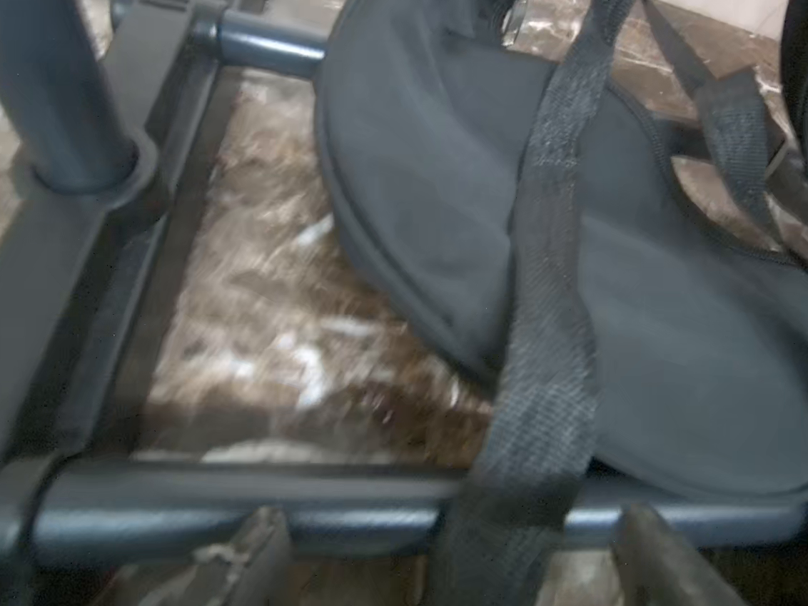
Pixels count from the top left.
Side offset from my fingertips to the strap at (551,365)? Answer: Right: 2.3 cm
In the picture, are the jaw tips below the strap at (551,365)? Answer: Yes
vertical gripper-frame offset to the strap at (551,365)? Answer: Up: 1.8 cm
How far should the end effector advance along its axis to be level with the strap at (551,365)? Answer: Approximately 2.7 cm
